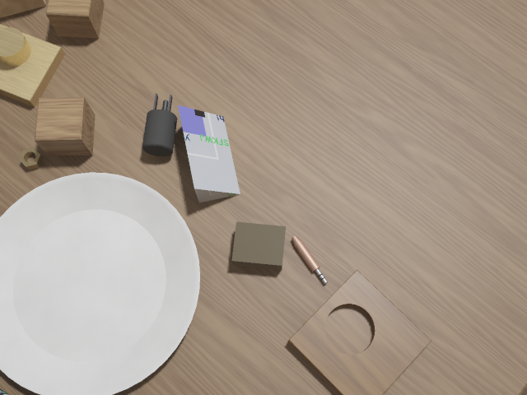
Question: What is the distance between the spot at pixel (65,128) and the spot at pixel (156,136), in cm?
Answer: 7.4

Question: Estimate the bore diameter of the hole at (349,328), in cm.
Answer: 4.0

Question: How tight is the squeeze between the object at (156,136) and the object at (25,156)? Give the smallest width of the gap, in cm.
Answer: 9.0

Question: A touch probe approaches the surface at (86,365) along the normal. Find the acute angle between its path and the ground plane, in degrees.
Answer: 69

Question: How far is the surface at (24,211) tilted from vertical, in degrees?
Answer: 67

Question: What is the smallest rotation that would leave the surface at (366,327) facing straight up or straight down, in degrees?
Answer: 0

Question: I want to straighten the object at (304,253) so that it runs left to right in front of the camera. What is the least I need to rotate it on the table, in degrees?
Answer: 56

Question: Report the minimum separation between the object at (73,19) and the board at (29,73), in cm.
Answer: 1.4

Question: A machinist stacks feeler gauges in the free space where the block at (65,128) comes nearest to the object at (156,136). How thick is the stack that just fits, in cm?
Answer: 4.6

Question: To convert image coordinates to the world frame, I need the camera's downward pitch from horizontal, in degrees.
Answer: 73

